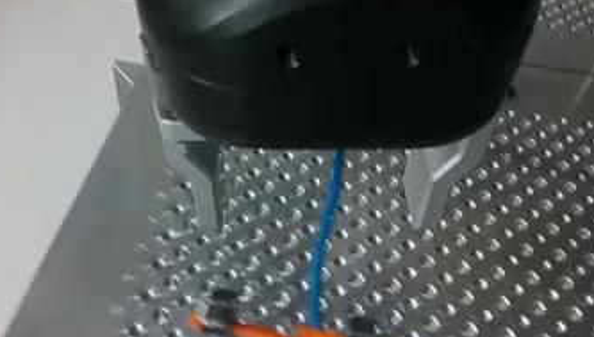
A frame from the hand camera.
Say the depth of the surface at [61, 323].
About 26.6 centimeters from the camera.
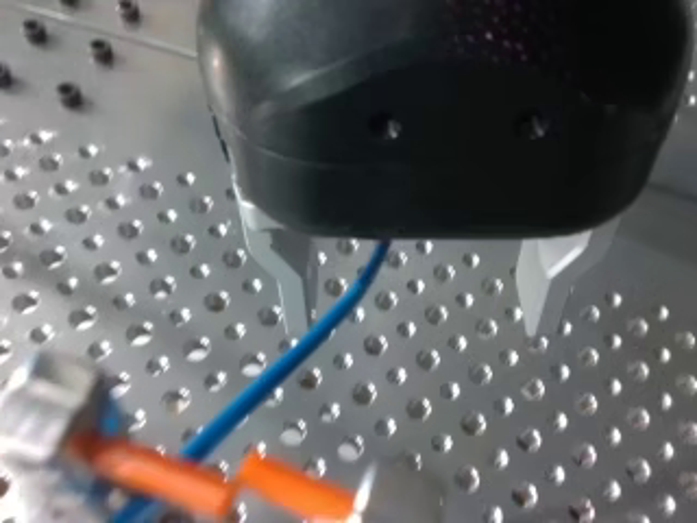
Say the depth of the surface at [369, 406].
About 22.0 centimeters from the camera.
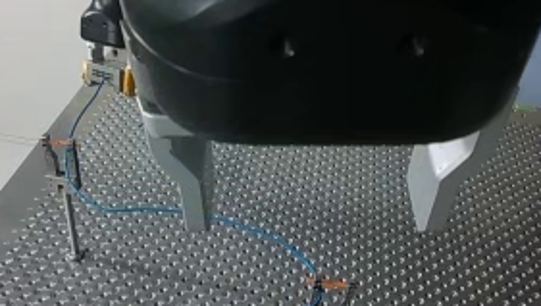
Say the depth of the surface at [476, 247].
About 75.0 centimeters from the camera.
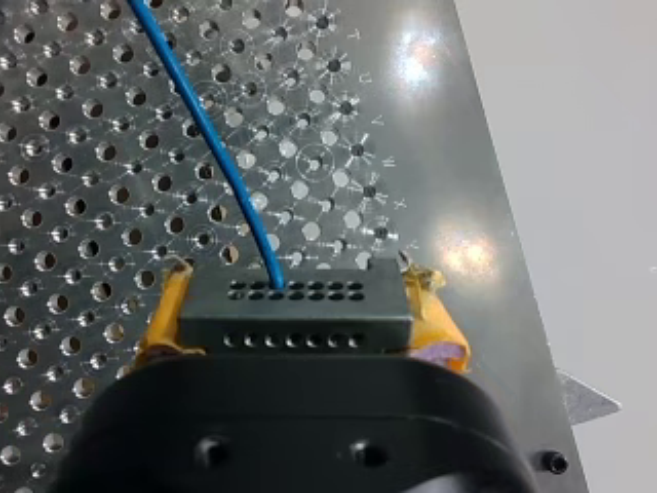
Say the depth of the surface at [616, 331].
About 32.8 centimeters from the camera.
